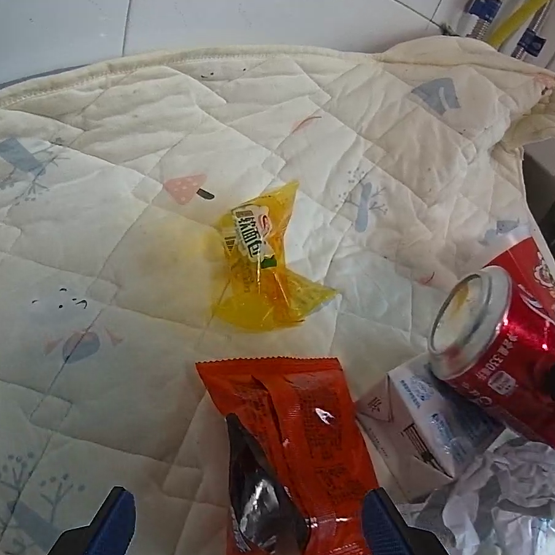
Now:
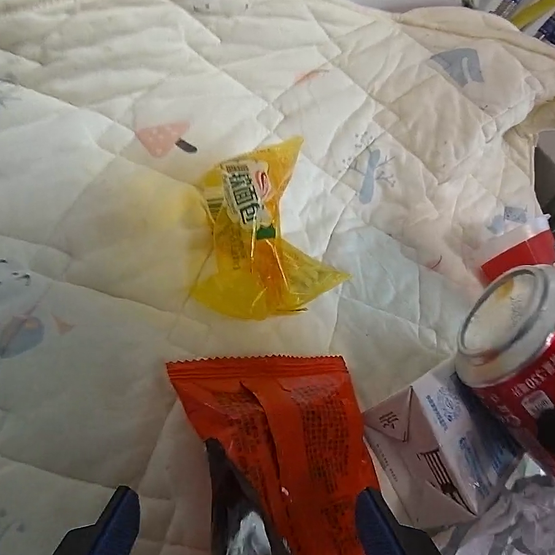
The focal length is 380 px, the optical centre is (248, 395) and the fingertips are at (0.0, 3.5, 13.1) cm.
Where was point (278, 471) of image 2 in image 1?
[283, 442]
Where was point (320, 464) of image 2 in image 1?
[317, 437]
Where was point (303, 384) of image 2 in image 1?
[303, 377]
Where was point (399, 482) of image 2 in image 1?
[390, 459]
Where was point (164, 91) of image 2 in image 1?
[183, 148]
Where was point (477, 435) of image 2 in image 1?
[451, 413]
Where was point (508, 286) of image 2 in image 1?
[464, 290]
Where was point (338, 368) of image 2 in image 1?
[333, 367]
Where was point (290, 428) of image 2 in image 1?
[291, 410]
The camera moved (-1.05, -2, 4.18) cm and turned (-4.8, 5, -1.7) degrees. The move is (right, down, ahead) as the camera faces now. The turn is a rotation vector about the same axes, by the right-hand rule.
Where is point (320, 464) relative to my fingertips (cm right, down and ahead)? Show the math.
In image 1: (317, 437)
Lens distortion: small
Without the rotation = (317, 437) rotated by (4.8, -5, 1.7) degrees = (282, 406)
Disparity in y = 406 - 464 = -58 px
Pixels from centre = 406 - 395 = 11 px
Depth = (focal length * move down - pixels from centre * move ahead) / disparity = (380 * (-2) - 11 * 4.18) / (-58) = (-760 - 45.98) / (-58) = -805.98 / (-58) = 13.9 cm
Right of the camera = (x - centre x) * depth / focal length = (320 - 248) * 13.9 / 380 = 2.6 cm
Down from the camera = (y - centre y) * depth / focal length = (464 - 395) * 13.9 / 380 = 2.5 cm
Offset = (right, down, depth) - fingertips = (2.6, 2.5, 13.9) - (0.0, 3.5, 13.1) = (2.6, -1.0, 0.8) cm
If I closed now, would that point be between the fingertips? maybe
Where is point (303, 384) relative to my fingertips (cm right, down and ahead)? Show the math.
In image 1: (303, 377)
Lens distortion: small
Without the rotation = (303, 377) rotated by (4.8, -5, 1.7) degrees = (271, 346)
Disparity in y = 346 - 384 = -38 px
Pixels from centre = 346 - 395 = -49 px
Depth = (focal length * move down - pixels from centre * move ahead) / disparity = (380 * (-2) - (-49) * 4.18) / (-38) = (-760 - (-204.82)) / (-38) = -555.18 / (-38) = 14.6 cm
Right of the camera = (x - centre x) * depth / focal length = (303 - 248) * 14.6 / 380 = 2.1 cm
Down from the camera = (y - centre y) * depth / focal length = (384 - 395) * 14.6 / 380 = -0.4 cm
Offset = (right, down, depth) - fingertips = (2.1, -0.4, 14.6) - (0.0, 3.5, 13.1) = (2.1, -3.9, 1.5) cm
If I closed now, would that point be between the fingertips? no
